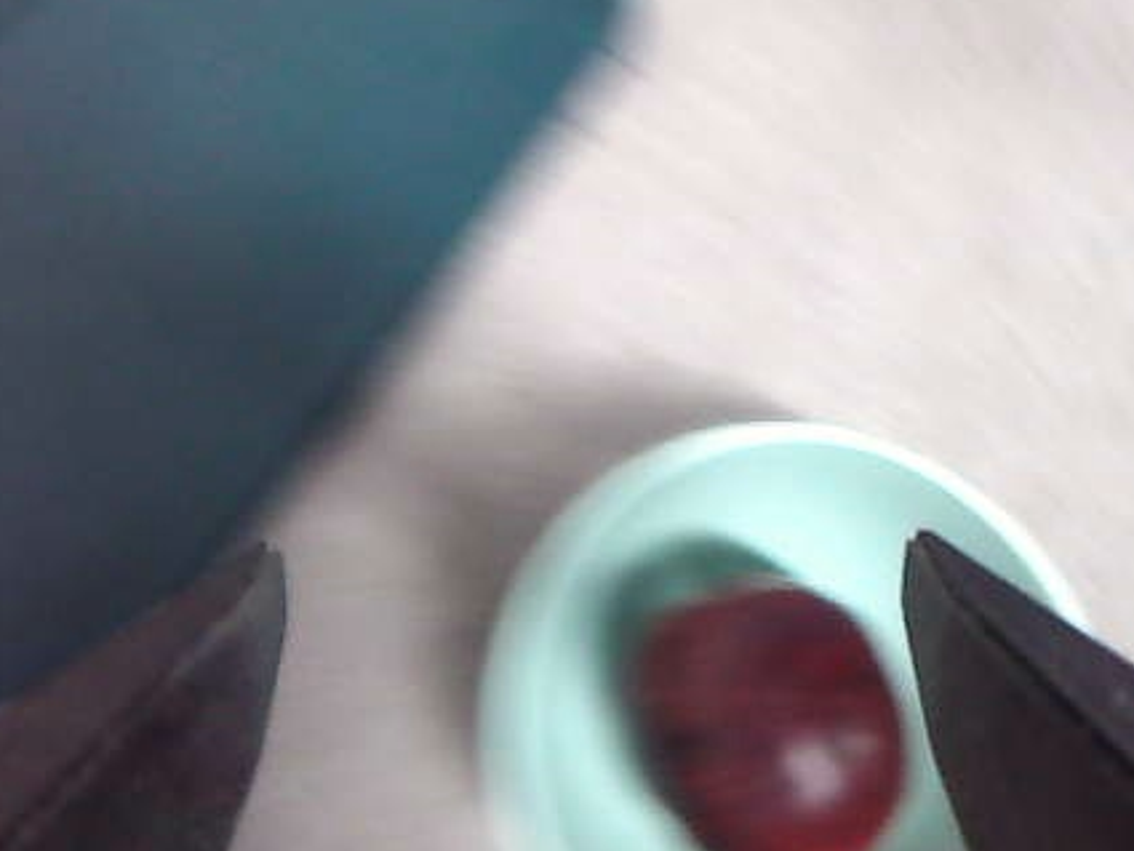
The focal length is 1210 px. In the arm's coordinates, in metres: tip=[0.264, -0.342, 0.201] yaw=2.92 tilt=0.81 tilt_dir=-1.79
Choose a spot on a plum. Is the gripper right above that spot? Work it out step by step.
Plum: pixel (772, 729)
Where the gripper would land: (607, 739)
Error right in the picture ≈ 0.031 m
Error up in the picture ≈ -0.003 m
Picture right, in the arm's axes = (cos(yaw), sin(yaw)) = (cos(2.92), sin(2.92)) = (-0.976, 0.220)
Picture up, in the arm's axes = (-sin(yaw), cos(yaw)) = (-0.220, -0.976)
Move = error right × picture right + error up × picture up = 0.031 × (-0.976, 0.220) + (-0.003) × (-0.220, -0.976) = (-0.030, 0.010) m
New position = tip + move = (0.264, -0.342) + (-0.030, 0.010) = (0.234, -0.332) m
Distance to move = √((-0.030)² + 0.010²) = 0.032 m
Lined up (within 0.02 m)? 0.032 ≥ 0.02, so no
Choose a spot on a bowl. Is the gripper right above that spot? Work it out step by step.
Bowl: pixel (556, 708)
Where the gripper would land: (607, 739)
Error right in the picture ≈ -0.012 m
Error up in the picture ≈ 0.007 m
Picture right, in the arm's axes = (cos(yaw), sin(yaw)) = (cos(2.92), sin(2.92)) = (-0.976, 0.220)
Picture up, in the arm's axes = (-sin(yaw), cos(yaw)) = (-0.220, -0.976)
Move = error right × picture right + error up × picture up = -0.012 × (-0.976, 0.220) + 0.007 × (-0.220, -0.976) = (0.010, -0.009) m
New position = tip + move = (0.264, -0.342) + (0.010, -0.009) = (0.274, -0.351) m
Distance to move = √(0.010² + (-0.009)²) = 0.013 m
Lined up (within 0.02 m)? 0.013 < 0.02, so yes
